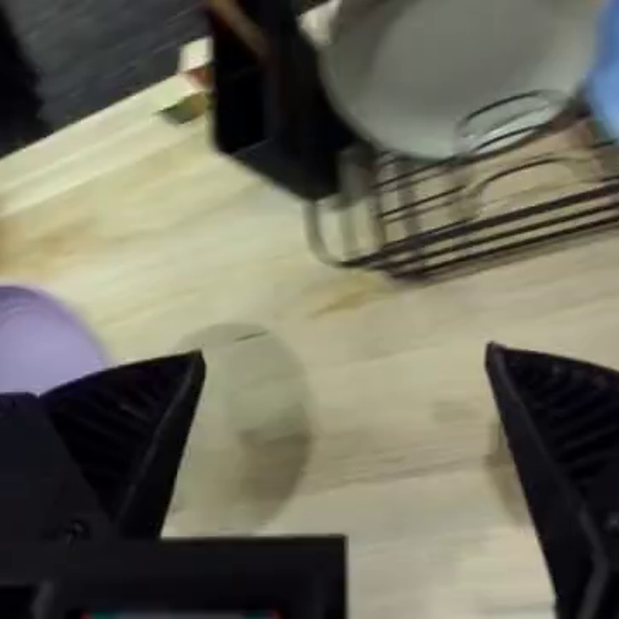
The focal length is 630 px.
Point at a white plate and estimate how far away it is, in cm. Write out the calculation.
Pixel: (425, 59)
Edges: (324, 79), (583, 79)
Size in pixels = 583 - 324 = 259 px
Real size ≈ 17.4 cm
Depth = focal length · real size / size in pixels = 630 · 17.4 / 259 = 42.3 cm
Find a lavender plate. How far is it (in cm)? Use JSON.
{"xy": [12, 344], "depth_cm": 40.1}
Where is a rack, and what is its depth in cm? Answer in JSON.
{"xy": [540, 186], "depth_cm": 46.3}
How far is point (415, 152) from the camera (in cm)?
47.5
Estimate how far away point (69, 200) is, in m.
0.703
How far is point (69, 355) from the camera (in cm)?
38.1
